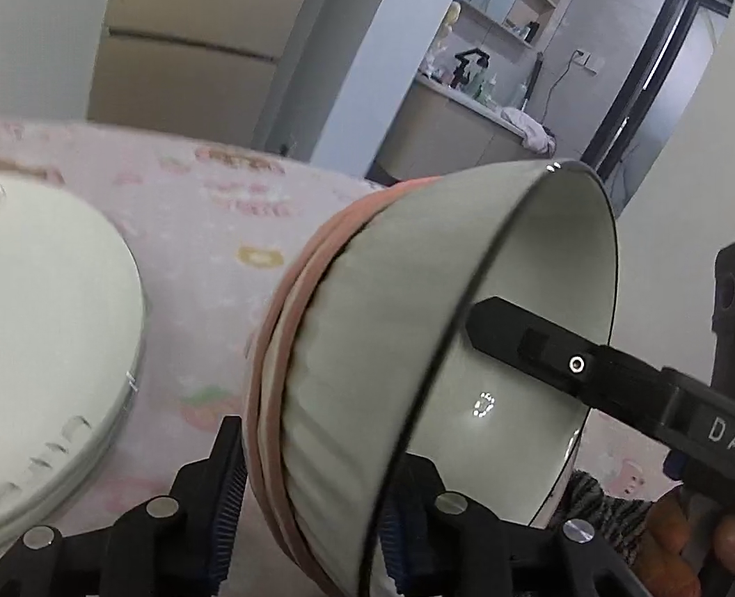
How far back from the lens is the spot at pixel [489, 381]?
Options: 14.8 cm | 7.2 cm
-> 14.8 cm
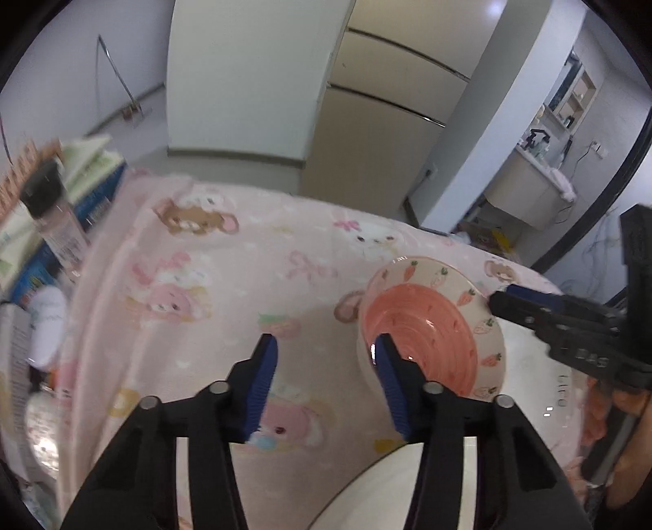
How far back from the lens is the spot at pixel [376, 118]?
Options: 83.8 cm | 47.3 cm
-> 83.8 cm
